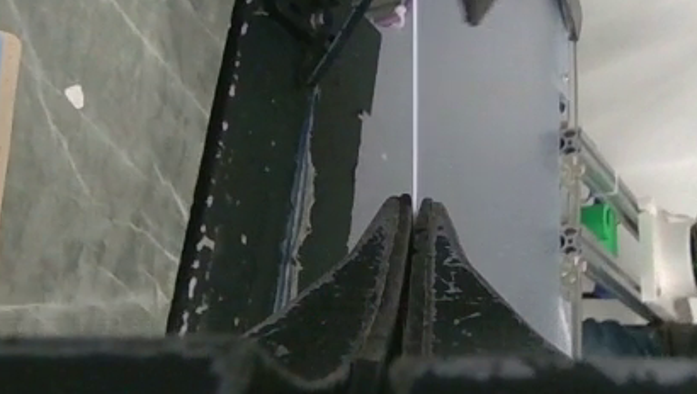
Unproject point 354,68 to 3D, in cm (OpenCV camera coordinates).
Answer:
(0.5, -8.6, 49.0)

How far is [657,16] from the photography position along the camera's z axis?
4.618 ft

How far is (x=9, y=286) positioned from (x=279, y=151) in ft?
0.55

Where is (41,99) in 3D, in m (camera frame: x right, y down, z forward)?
(-0.121, -0.040, 0.309)

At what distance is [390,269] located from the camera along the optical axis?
4.08 inches

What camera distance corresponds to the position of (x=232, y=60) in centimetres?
40.3

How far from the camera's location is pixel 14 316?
0.29 m

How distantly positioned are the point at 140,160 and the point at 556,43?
25.70 inches

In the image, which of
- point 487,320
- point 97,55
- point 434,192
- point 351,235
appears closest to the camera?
point 487,320

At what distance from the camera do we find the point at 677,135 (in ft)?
6.65

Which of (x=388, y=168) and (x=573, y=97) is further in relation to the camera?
(x=573, y=97)

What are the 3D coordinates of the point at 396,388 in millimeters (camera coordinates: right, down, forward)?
(3, 9, 38)

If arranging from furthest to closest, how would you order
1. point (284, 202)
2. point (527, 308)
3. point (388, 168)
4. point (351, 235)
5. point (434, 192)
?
point (527, 308)
point (434, 192)
point (388, 168)
point (351, 235)
point (284, 202)

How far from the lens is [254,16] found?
41.4cm

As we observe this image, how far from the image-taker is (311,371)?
2.79 inches

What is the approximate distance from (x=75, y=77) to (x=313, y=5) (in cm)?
16.8

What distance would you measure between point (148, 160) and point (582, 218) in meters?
0.63

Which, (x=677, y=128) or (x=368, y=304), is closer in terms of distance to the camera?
(x=368, y=304)

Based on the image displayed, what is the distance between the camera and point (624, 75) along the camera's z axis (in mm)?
1686

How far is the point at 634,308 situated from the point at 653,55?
80.7 cm

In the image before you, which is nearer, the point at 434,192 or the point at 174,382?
the point at 174,382

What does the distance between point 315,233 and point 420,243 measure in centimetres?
32.5

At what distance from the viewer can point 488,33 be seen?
0.69 meters
